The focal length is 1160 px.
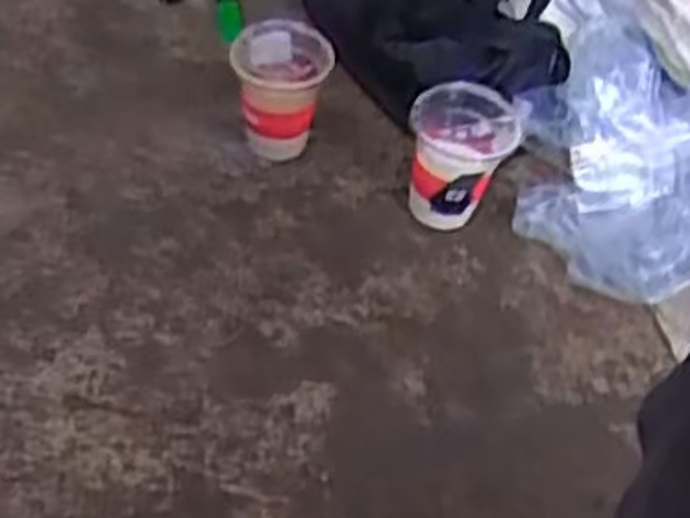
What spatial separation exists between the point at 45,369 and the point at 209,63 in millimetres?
470

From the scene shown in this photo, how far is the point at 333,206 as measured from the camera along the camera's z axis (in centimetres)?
110.4

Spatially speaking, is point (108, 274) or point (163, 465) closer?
point (163, 465)

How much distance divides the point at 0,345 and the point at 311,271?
280mm

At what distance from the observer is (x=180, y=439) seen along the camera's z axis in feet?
2.958

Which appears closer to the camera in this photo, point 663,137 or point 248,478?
point 248,478

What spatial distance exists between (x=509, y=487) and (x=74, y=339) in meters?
0.369

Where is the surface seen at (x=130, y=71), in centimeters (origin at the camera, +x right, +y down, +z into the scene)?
(-23.4, -20.5, 125.1)

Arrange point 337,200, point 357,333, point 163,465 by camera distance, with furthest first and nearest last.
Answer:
point 337,200
point 357,333
point 163,465

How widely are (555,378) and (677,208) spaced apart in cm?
23.2

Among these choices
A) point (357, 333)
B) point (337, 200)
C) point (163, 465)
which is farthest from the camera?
point (337, 200)

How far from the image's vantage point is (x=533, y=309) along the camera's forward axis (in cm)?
103.6

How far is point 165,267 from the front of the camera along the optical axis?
1.031 meters

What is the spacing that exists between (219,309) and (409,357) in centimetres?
16.8

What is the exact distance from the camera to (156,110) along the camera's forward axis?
1203 millimetres

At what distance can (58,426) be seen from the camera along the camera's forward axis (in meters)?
0.893

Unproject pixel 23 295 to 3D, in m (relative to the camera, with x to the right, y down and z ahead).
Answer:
(-0.275, 0.031, 0.973)

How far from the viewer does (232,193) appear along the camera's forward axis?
111.3cm

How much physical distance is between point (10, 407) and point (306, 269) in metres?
0.291

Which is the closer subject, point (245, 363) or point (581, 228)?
point (245, 363)

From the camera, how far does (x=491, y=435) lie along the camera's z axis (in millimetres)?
951

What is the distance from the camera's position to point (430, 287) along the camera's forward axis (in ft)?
3.445

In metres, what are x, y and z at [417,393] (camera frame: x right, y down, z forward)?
(0.059, 0.110, 0.964)
